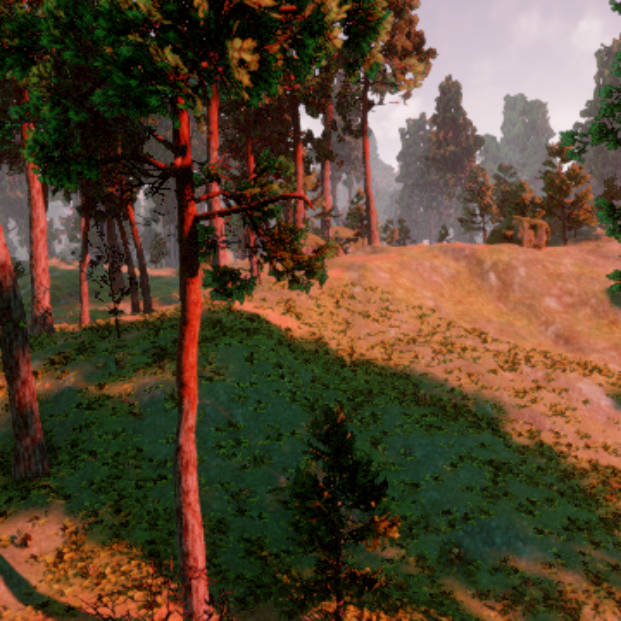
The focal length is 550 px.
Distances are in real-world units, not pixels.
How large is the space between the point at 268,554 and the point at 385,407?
1116 centimetres

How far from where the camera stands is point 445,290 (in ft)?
141

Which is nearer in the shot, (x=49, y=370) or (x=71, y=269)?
(x=49, y=370)

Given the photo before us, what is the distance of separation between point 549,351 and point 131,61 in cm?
3531

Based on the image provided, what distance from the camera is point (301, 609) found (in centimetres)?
1361

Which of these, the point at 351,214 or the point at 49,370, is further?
the point at 351,214

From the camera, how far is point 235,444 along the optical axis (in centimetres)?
2189

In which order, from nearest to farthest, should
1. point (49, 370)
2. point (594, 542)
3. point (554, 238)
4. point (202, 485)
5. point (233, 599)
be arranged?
point (233, 599), point (202, 485), point (594, 542), point (49, 370), point (554, 238)

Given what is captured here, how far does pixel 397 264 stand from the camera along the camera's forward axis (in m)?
44.0

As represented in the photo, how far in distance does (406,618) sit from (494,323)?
26.5 metres

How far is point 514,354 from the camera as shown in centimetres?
3490

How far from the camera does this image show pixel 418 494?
2311cm

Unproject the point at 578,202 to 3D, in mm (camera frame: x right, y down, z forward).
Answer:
(26058, -10690, 57565)

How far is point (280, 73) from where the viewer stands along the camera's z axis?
31.1ft

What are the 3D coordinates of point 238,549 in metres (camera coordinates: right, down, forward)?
(-2.39, 7.71, 17.73)

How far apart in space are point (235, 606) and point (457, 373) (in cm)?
2059

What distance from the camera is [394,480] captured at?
23530 millimetres

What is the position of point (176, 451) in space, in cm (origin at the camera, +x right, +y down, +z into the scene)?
(-308, 318, 1228)

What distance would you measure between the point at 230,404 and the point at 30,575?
10105mm

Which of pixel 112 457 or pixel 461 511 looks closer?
pixel 112 457

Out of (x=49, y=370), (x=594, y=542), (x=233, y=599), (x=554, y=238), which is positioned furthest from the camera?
(x=554, y=238)

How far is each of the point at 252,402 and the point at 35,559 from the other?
34.6 ft

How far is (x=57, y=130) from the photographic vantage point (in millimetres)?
8651
